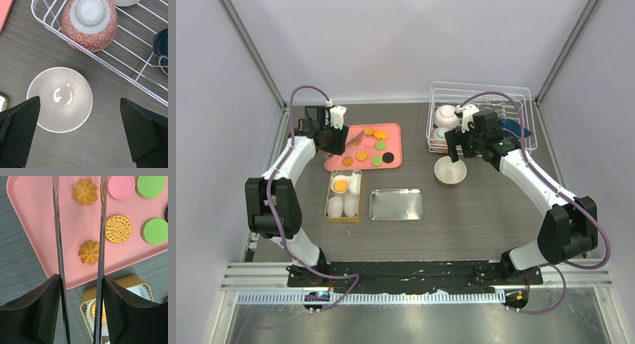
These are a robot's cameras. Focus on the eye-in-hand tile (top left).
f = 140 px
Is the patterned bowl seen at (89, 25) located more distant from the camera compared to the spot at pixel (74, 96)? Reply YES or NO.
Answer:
NO
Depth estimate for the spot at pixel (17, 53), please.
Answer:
29.6 cm
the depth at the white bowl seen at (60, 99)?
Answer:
29.4 cm
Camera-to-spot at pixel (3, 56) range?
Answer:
29.5 cm
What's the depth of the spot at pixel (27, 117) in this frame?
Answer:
11.5 cm
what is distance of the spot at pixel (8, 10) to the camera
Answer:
28.5 cm
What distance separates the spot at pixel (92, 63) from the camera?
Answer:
30.3 cm
